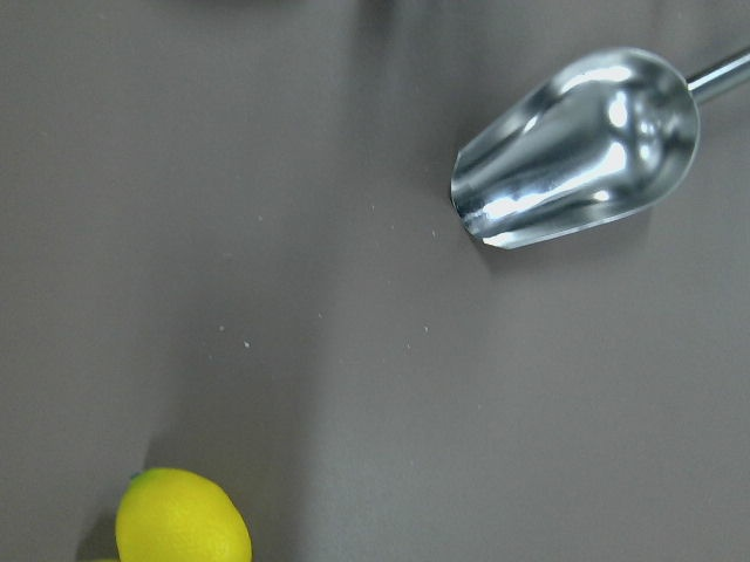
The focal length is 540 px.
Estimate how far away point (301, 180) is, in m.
0.36
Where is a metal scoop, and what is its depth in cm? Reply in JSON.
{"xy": [600, 141], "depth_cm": 33.5}
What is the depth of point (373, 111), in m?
0.36
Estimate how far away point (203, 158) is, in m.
0.36
